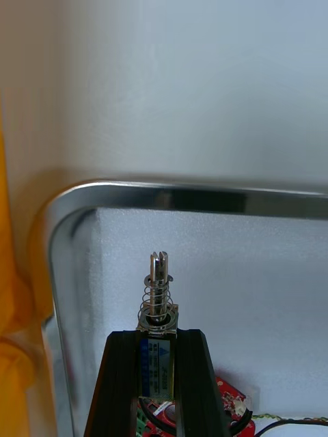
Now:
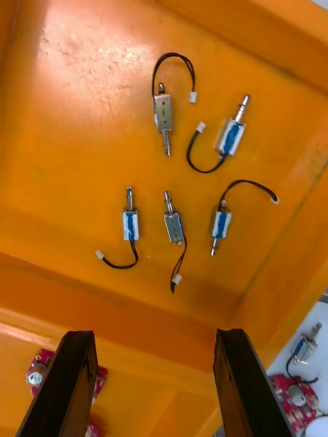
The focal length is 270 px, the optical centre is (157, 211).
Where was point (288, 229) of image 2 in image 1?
out of view
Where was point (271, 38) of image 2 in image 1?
out of view
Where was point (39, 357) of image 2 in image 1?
out of view
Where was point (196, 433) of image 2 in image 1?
out of view
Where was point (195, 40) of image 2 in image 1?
out of view
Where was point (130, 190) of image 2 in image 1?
out of view
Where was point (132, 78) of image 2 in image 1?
out of view
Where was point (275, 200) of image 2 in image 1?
out of view
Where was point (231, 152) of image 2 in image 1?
out of view
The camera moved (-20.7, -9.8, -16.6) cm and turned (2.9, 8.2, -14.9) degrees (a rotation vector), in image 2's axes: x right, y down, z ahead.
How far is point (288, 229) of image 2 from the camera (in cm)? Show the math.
In image 1: out of view, so can't triangulate
Depth by eye ≈ 27.5 cm
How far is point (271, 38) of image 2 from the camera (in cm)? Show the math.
In image 1: out of view, so can't triangulate
Depth by eye ≈ 19.7 cm
